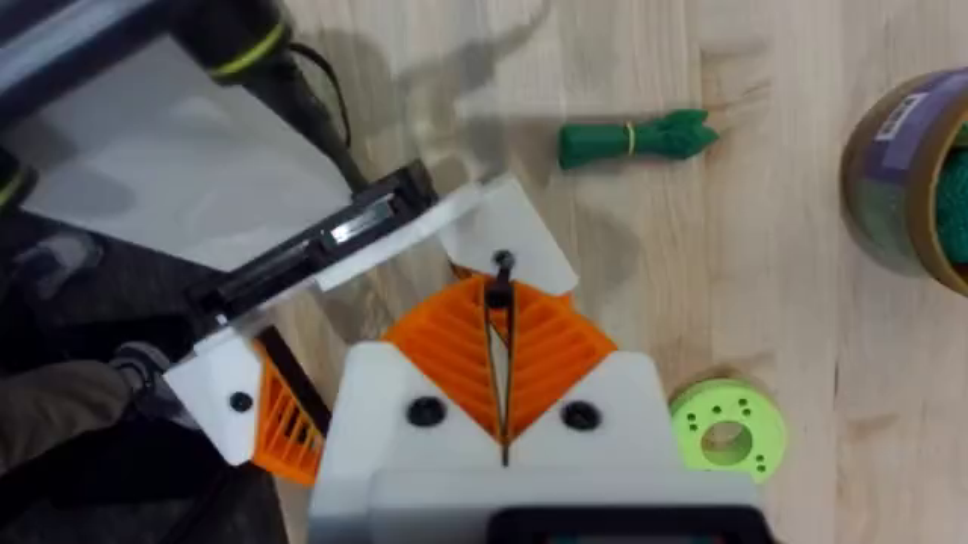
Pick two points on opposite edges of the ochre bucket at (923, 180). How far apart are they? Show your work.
Actual span ≈ 13.3 cm
Opposite edges: (903, 83), (903, 272)
Span in pixels = 272 - 83 = 189 px
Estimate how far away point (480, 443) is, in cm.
11.9
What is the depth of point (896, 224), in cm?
32.1
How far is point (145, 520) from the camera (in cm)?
155.6
